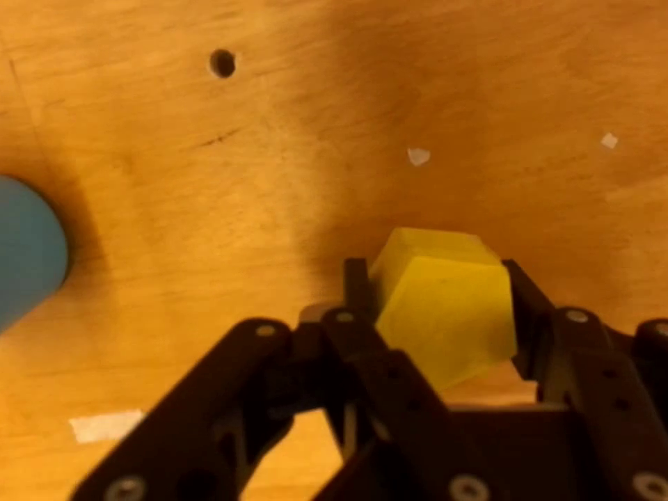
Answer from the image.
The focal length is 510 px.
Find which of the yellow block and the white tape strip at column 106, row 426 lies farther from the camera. The white tape strip
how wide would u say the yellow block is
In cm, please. 3.7 cm
